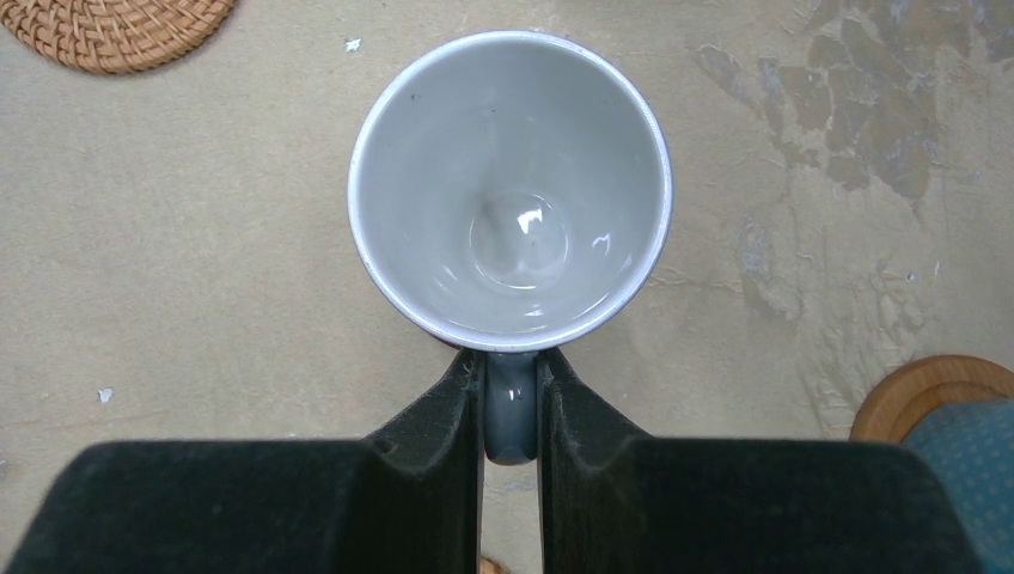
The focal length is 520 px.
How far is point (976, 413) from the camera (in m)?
0.19
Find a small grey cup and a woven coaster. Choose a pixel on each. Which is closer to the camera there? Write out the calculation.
Small grey cup: at (509, 181), depth ≈ 15.5 cm
Woven coaster: at (107, 31), depth ≈ 19.4 cm
Comparison: 15.5 < 19.4
Closer to the camera: small grey cup
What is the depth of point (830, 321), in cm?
21.6
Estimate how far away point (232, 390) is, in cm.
19.8
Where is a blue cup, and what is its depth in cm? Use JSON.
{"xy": [971, 447], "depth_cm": 17.3}
